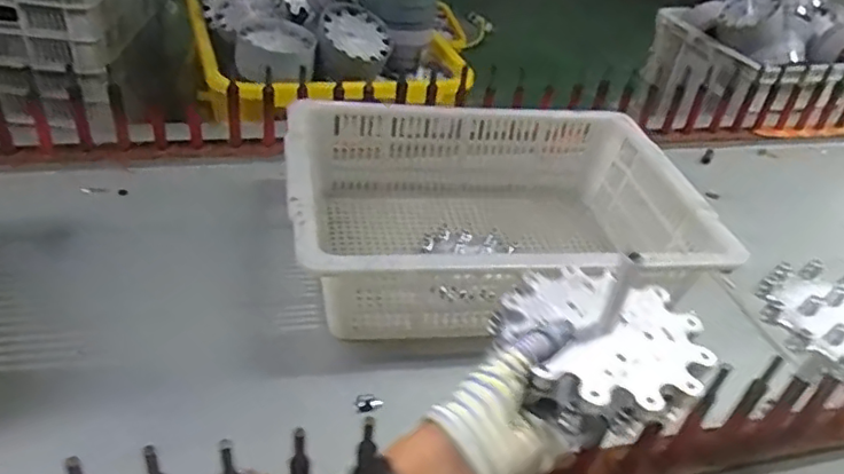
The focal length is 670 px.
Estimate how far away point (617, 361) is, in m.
0.46
